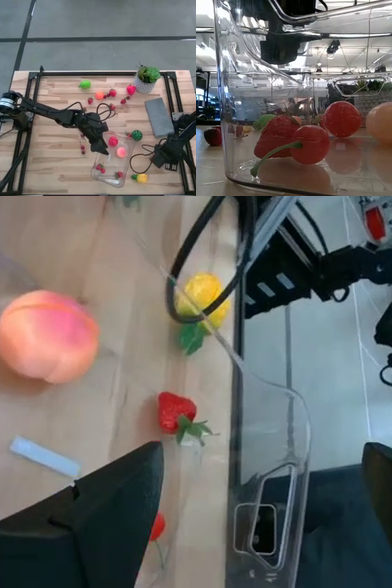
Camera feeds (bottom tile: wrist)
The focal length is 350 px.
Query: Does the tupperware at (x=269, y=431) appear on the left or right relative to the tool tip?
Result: right
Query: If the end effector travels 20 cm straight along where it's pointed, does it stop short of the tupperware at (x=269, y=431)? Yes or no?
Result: Yes.
